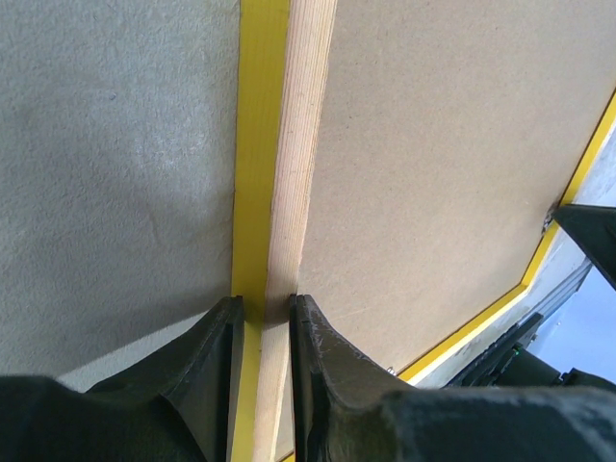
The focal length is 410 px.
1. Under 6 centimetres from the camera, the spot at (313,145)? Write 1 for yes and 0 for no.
0
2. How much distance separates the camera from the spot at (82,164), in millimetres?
95
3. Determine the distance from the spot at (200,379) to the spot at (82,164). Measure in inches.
2.3
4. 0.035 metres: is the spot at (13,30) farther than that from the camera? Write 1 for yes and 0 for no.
1
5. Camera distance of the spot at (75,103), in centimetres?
8.8
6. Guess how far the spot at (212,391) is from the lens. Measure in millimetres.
82
